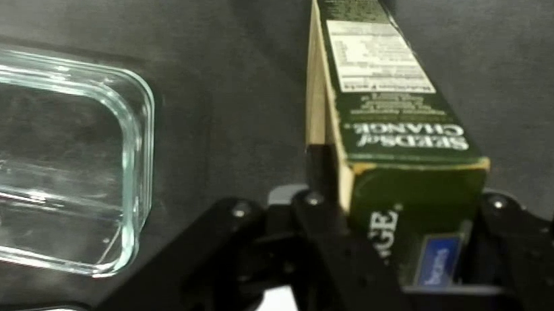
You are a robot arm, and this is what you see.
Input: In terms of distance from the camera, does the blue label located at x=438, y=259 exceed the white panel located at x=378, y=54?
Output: No.
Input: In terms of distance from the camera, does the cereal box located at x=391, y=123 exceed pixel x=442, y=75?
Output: No.
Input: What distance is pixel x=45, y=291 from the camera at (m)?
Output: 0.403m or so.
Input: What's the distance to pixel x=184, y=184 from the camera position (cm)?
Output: 34.8cm.
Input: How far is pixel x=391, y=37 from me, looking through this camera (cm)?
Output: 17.6cm from the camera.
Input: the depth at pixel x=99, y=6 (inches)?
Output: I'd say 11.9in.
